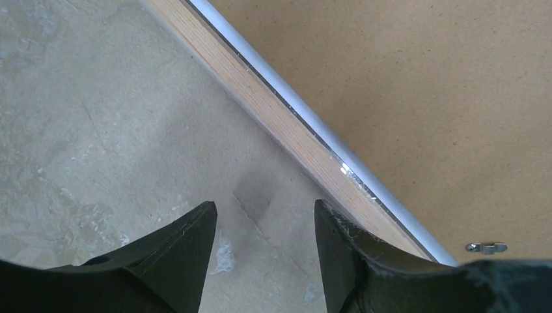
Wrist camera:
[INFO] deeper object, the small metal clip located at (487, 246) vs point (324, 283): small metal clip located at (487, 246)
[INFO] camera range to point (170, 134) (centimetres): 17.1
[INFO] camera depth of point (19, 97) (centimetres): 15.5
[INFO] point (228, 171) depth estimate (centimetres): 17.9
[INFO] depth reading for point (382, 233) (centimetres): 18.3
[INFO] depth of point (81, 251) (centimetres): 16.9
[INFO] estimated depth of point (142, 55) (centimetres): 16.3
